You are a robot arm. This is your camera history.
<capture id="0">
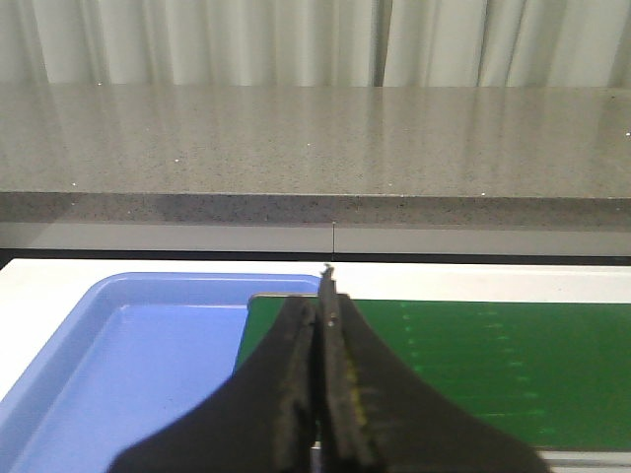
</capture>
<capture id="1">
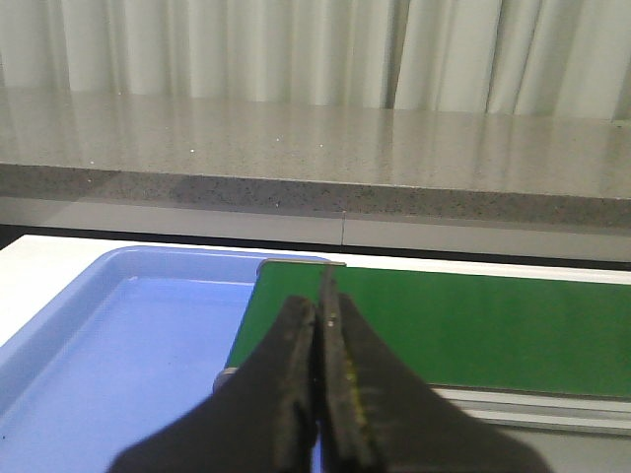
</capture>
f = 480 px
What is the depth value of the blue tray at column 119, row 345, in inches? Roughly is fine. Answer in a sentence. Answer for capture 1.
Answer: The distance between the lens and the blue tray at column 119, row 345 is 17 inches.
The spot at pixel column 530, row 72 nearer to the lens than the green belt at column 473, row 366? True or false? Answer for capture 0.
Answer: False
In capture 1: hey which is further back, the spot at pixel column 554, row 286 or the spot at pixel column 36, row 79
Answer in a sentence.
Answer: Of the pair the spot at pixel column 554, row 286 and the spot at pixel column 36, row 79, the one farther out is the spot at pixel column 36, row 79.
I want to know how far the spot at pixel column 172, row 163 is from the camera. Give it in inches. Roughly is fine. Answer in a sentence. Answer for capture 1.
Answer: From the lens, the spot at pixel column 172, row 163 is about 25 inches away.
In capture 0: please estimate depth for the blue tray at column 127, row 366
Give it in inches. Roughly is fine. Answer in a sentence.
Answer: From where the picture was taken, the blue tray at column 127, row 366 is about 18 inches away.
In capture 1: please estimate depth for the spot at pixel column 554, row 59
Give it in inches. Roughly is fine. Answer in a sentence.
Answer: From the lens, the spot at pixel column 554, row 59 is about 45 inches away.
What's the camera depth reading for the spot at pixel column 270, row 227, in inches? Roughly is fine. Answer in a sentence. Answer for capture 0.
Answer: Relative to the camera, the spot at pixel column 270, row 227 sits at a depth of 24 inches.
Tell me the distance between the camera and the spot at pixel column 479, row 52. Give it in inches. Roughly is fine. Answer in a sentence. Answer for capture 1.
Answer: The distance between the camera and the spot at pixel column 479, row 52 comes out to 44 inches.
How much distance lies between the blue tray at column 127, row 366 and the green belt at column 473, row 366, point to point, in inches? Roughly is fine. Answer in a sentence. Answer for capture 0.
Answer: A string stretched from the blue tray at column 127, row 366 to the green belt at column 473, row 366 would measure 12 inches.
